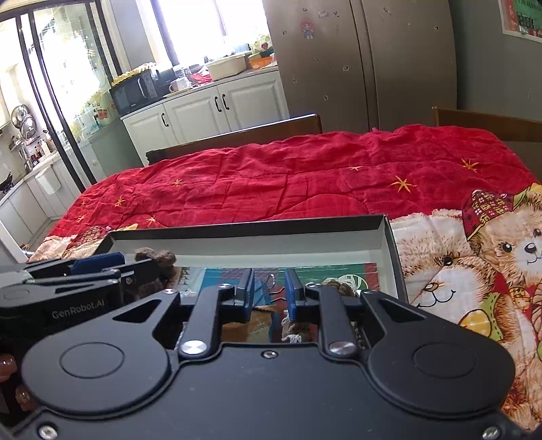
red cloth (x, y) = (x=305, y=176)
